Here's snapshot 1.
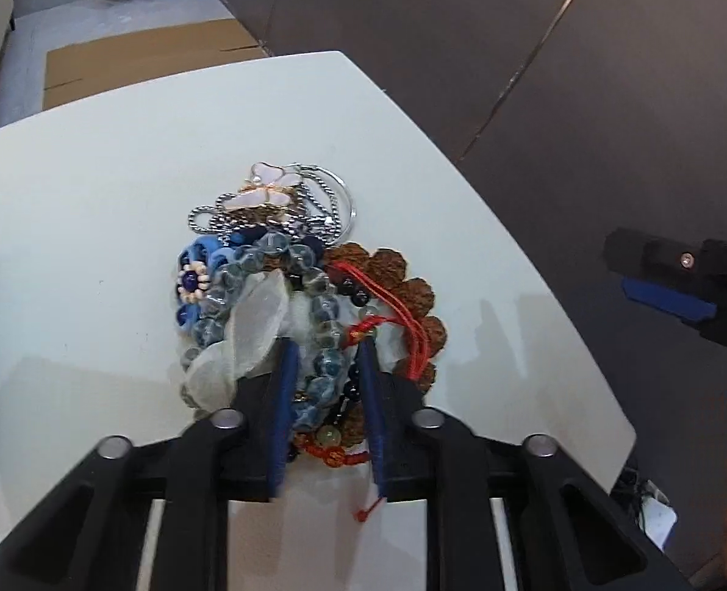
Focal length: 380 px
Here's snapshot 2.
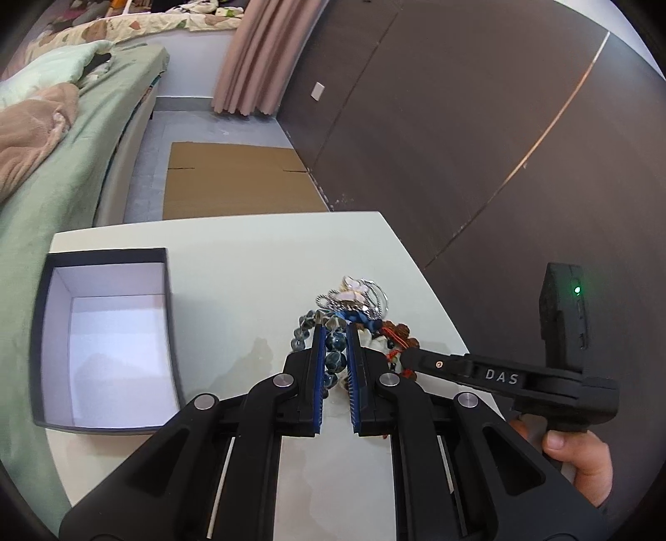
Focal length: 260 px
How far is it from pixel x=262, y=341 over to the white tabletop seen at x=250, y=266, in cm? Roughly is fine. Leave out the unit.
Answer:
8
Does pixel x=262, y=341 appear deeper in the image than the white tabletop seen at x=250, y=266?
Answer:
No.
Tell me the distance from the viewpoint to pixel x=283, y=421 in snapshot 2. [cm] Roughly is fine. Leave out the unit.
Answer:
6
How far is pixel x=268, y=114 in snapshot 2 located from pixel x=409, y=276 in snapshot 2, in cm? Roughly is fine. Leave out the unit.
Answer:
157
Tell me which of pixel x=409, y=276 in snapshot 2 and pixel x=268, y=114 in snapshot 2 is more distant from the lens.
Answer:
pixel x=268, y=114 in snapshot 2
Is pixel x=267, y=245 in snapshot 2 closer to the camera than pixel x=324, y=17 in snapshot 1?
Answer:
Yes.
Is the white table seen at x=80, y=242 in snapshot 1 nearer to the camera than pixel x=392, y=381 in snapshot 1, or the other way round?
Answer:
pixel x=392, y=381 in snapshot 1
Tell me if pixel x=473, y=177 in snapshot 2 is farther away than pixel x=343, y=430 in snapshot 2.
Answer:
Yes.
